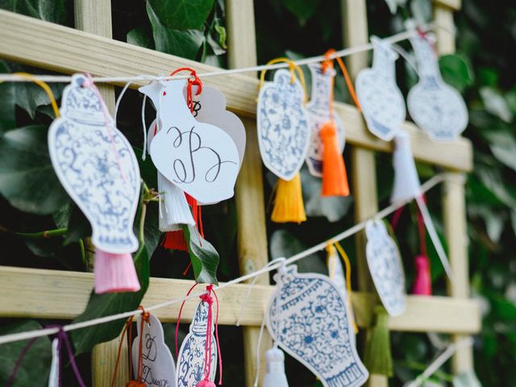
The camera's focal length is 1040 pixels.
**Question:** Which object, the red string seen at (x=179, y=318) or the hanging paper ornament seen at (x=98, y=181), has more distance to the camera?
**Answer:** red string

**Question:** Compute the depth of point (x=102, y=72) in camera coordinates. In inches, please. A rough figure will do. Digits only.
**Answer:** 25

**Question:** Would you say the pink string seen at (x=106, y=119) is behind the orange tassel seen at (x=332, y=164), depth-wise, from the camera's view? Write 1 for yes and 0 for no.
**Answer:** 0

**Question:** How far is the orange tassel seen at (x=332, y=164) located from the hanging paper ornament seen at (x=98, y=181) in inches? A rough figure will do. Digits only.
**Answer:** 9

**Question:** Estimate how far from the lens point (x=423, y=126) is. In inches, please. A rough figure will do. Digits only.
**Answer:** 35

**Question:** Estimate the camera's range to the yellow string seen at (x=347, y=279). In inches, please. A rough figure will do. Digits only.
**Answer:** 31

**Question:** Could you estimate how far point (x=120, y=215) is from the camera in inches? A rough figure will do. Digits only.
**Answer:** 22

